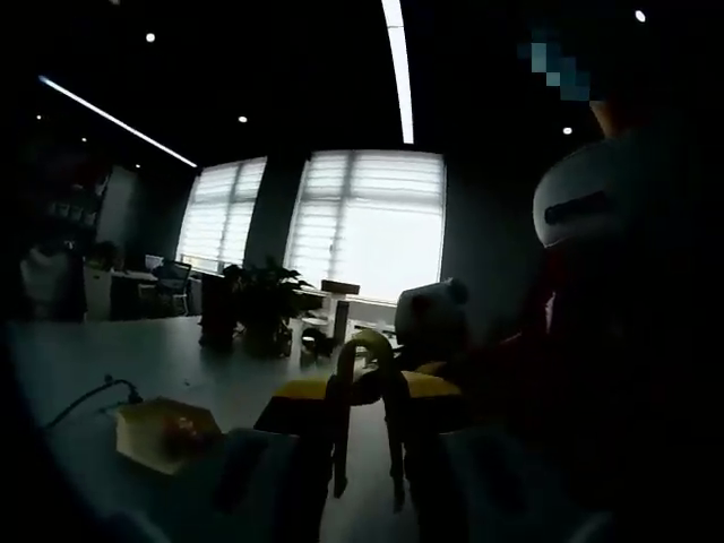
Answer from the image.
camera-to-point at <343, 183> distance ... 2.64m
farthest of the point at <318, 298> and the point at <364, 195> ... the point at <364, 195>
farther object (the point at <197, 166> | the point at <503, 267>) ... the point at <197, 166>
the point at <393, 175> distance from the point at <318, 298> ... 1.62m
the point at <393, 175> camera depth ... 2.56m
